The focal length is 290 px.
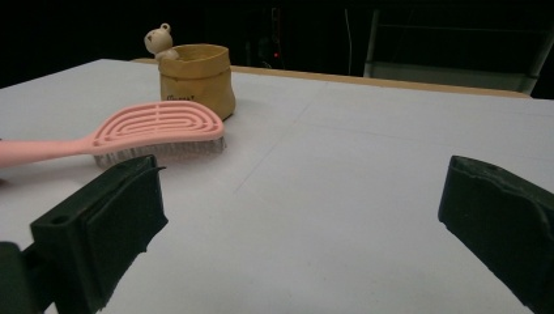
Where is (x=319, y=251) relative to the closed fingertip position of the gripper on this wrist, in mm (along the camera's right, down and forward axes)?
(18, 52, 64)

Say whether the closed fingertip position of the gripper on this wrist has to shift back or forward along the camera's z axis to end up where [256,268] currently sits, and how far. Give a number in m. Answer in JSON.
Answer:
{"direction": "forward", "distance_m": 0.055}

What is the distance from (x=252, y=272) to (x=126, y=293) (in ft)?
0.233

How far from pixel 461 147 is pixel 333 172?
0.429ft

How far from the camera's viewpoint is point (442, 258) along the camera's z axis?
0.552 feet

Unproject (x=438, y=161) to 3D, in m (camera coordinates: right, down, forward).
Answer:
(0.144, 0.004, 0.251)

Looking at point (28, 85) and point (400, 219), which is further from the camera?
point (28, 85)

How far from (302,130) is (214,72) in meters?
0.110

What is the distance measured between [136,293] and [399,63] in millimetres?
1734

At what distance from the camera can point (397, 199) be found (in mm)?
212

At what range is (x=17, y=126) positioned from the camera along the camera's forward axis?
341 mm

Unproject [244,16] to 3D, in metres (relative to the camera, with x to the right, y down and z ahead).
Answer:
(-0.185, -0.828, 1.670)

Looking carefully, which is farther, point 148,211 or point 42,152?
point 42,152

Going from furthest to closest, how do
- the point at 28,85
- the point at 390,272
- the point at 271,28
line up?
the point at 271,28 > the point at 28,85 > the point at 390,272

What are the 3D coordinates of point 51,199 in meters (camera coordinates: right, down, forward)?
(-0.181, 0.034, 0.227)

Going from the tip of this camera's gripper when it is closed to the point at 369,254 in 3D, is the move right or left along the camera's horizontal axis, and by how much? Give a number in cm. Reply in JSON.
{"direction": "right", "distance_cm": 4.8}

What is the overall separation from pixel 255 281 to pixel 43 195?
19.7 cm

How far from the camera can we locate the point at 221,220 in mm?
202

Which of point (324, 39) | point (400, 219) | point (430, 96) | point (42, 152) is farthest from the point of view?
point (324, 39)

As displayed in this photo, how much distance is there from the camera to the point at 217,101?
31.1 centimetres

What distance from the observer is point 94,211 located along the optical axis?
6.2cm

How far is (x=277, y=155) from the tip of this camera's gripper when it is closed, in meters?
0.158

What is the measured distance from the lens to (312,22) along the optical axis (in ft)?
5.593

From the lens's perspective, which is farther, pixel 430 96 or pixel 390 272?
pixel 430 96

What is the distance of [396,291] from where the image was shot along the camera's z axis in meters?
0.152

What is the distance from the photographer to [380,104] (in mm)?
363

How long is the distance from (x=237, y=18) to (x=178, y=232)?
164.2 centimetres
